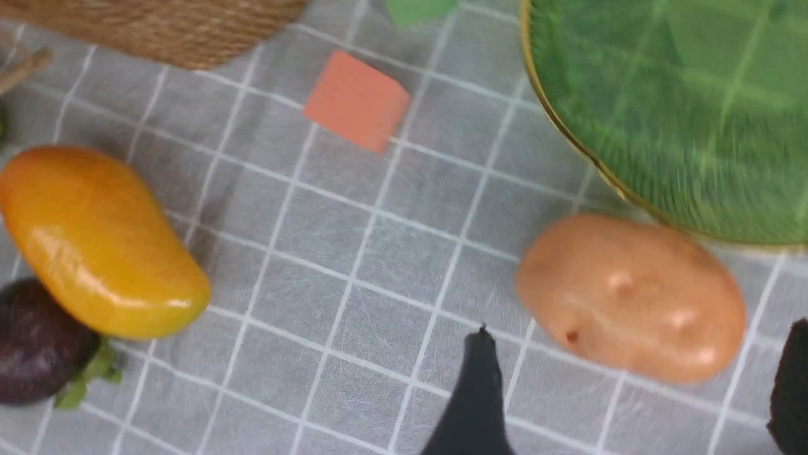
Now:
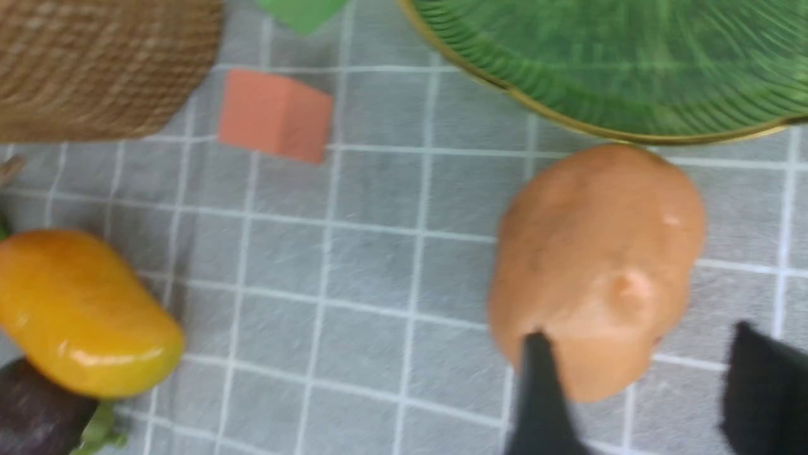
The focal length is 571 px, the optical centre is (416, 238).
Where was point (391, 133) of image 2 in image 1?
[455, 146]
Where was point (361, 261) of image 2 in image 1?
[400, 254]
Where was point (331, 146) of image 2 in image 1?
[395, 140]
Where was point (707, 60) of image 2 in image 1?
[743, 171]
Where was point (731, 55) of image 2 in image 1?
[763, 172]
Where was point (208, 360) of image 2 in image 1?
[223, 312]
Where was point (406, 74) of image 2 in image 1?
[483, 97]
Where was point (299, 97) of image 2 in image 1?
[389, 95]
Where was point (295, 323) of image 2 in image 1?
[323, 294]
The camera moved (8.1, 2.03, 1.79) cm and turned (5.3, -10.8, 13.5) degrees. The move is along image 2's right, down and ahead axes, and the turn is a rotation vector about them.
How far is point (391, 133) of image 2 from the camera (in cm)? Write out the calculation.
Same point in image 1: (455, 146)
Lens distortion: small
With the camera's turn undone = (455, 146) rotated by (-5.3, 10.8, -13.5) degrees = (547, 178)
Disparity in x = 547 − 391 = 156 px
Pixels from centre = 547 − 416 = 131 px
Depth = (focal length × move right − pixels from centre × move ahead) ÷ disparity = (571 × 8.1 − 131 × 1.79) ÷ 156 = (4625.1 − 234.49) ÷ 156 = 4390.61 ÷ 156 = 28.1 cm
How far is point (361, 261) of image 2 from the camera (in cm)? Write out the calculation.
Same point in image 1: (400, 254)
Lens distortion: small
With the camera's turn undone = (400, 254) rotated by (-5.3, 10.8, -13.5) degrees = (518, 298)
Disparity in x = 518 − 361 = 157 px
Pixels from centre = 518 − 416 = 102 px
Depth = (focal length × move right − pixels from centre × move ahead) ÷ disparity = (571 × 8.1 − 102 × 1.79) ÷ 157 = (4625.1 − 182.58) ÷ 157 = 4442.52 ÷ 157 = 28.3 cm
